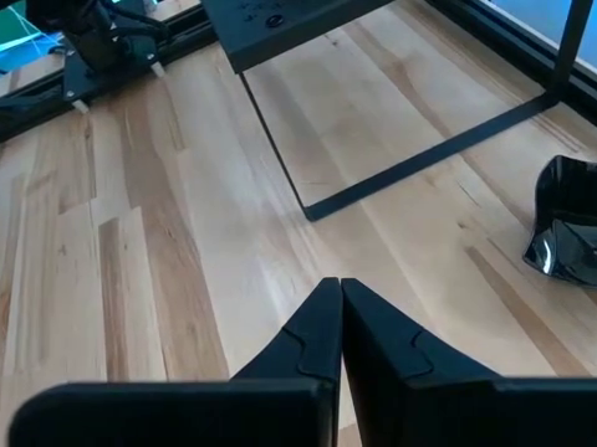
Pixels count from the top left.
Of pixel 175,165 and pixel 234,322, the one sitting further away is pixel 175,165.
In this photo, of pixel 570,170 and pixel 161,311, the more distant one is pixel 161,311.
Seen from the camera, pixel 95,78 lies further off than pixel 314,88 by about 8.6 cm.
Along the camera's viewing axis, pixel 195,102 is 44.9 cm out.
